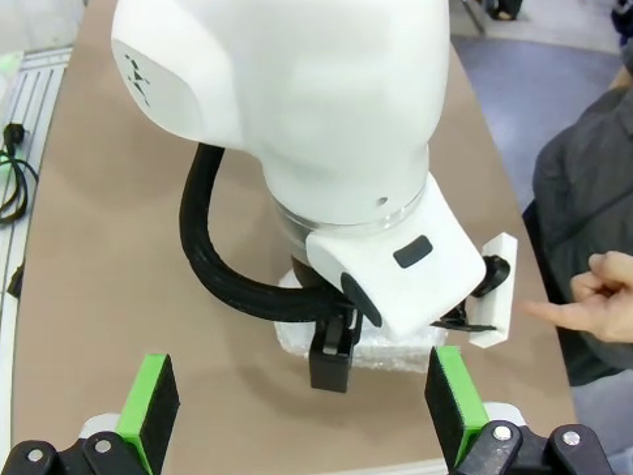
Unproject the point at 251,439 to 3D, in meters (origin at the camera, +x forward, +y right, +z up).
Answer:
(0.417, -0.060, -0.190)

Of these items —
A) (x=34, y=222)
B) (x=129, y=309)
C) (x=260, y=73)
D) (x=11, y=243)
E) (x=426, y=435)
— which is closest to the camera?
(x=260, y=73)

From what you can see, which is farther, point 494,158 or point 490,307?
point 494,158

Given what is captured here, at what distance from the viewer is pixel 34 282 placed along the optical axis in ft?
1.527

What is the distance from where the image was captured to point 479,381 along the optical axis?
459mm

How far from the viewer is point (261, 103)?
17.9 centimetres

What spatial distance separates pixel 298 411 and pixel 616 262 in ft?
1.063

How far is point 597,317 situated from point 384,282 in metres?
0.255

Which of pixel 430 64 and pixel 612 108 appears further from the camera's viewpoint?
pixel 612 108

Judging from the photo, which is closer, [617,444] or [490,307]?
[490,307]

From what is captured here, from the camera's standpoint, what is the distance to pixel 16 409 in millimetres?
400

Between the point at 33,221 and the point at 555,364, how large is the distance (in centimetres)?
62.7

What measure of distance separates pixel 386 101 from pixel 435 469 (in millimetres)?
338

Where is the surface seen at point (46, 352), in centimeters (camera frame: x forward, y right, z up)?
(43.2, -28.1, -12.3)

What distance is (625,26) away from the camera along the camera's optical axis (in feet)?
7.709

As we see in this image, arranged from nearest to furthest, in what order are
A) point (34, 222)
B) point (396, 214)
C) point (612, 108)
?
point (396, 214), point (34, 222), point (612, 108)

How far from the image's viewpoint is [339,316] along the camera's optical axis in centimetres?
32.3

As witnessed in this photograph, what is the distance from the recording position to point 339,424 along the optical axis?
0.431m

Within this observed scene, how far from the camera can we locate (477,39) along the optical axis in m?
2.141

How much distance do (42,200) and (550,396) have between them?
631 mm

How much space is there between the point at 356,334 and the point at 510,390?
0.769 feet

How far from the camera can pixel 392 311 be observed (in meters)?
0.226

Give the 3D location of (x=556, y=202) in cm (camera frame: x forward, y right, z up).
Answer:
(64.3, 35.7, 4.9)
